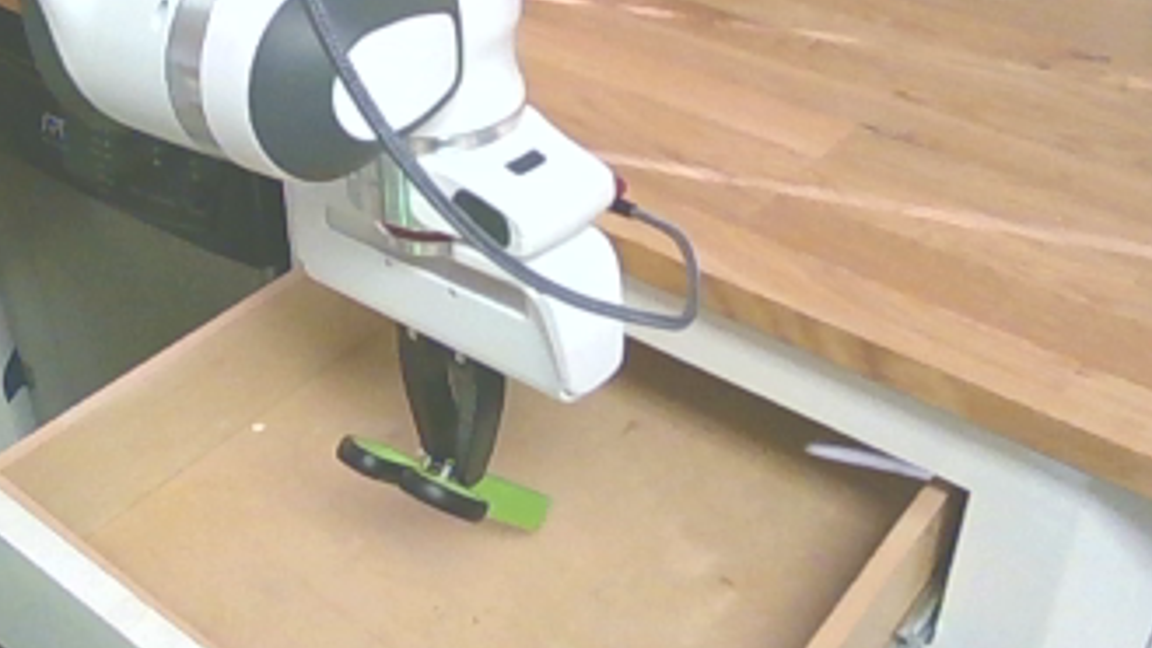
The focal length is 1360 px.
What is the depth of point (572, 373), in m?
0.617
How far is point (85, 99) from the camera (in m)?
0.585
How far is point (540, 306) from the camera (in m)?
0.612
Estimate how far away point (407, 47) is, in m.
0.533
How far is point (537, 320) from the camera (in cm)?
62.2
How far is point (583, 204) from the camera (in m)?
0.604
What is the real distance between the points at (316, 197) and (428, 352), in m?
0.099
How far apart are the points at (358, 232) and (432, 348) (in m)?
0.070
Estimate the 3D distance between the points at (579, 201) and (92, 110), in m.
0.215
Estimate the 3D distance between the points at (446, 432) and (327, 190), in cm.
14.6
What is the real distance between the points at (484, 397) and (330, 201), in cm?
12.8
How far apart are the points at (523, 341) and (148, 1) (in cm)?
23.0
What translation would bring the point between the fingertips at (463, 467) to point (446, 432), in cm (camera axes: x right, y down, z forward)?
-0.9, -2.1, -1.1
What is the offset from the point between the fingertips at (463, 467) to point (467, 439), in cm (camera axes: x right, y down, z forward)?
0.2, -2.1, -3.2
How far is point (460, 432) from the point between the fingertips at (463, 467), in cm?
3.9
